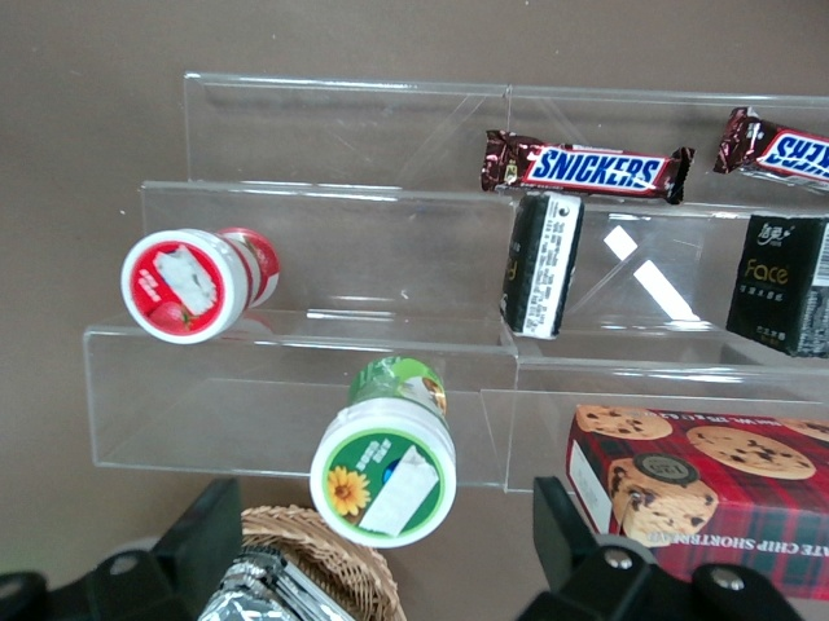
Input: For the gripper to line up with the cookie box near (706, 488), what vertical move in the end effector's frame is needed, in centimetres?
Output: 1.9 centimetres down
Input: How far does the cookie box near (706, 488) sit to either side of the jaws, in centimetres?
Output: 11.9 centimetres right
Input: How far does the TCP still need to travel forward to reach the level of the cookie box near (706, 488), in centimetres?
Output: approximately 3.3 centimetres
